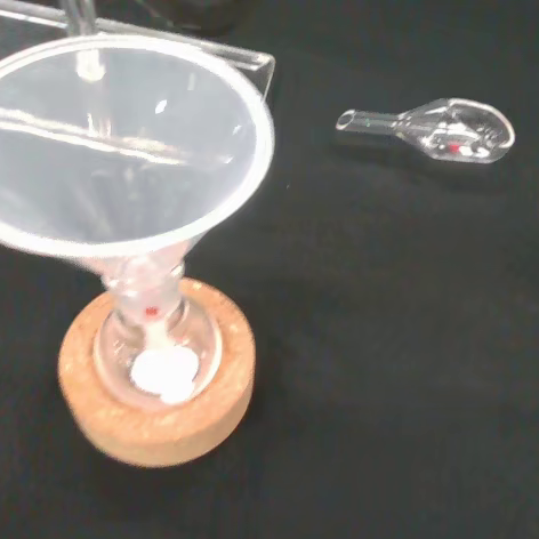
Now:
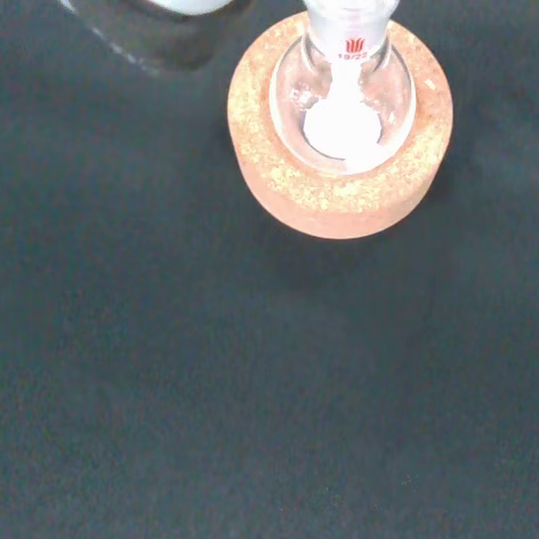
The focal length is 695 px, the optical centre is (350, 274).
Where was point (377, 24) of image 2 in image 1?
[168, 293]
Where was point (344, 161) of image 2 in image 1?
[160, 397]
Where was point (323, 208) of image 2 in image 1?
[146, 438]
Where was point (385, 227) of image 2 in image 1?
[207, 450]
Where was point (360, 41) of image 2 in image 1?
[155, 308]
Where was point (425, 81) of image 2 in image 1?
[229, 326]
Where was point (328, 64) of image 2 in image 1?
[138, 325]
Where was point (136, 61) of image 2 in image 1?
out of view
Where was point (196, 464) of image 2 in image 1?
out of view
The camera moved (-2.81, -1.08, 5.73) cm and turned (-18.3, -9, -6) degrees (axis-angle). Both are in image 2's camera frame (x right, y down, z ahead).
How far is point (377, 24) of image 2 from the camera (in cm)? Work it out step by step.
Match in image 1: (168, 293)
Lens distortion: small
Corrected for the turn = (168, 293) rotated by (18.3, 9, 6) degrees = (287, 54)
Shift in x = 287 - 377 = -90 px
Pixels from centre = 287 - 350 = -63 px
Depth = (focal length × move right - pixels from centre × move ahead) / shift = (695 × (-2.81) - (-63) × 5.73) / (-90) = (-1952.95 - (-360.99)) / (-90) = -1591.96 / (-90) = 17.7 cm
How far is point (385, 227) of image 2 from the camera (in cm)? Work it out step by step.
Match in image 1: (207, 450)
Lens distortion: small
Corrected for the turn = (207, 450) rotated by (18.3, 9, 6) degrees = (316, 214)
Shift in x = 316 - 385 = -69 px
Pixels from centre = 316 - 350 = -34 px
Depth = (focal length × move right - pixels from centre × move ahead) / shift = (695 × (-2.81) - (-34) × 5.73) / (-69) = (-1952.95 - (-194.82)) / (-69) = -1758.13 / (-69) = 25.5 cm
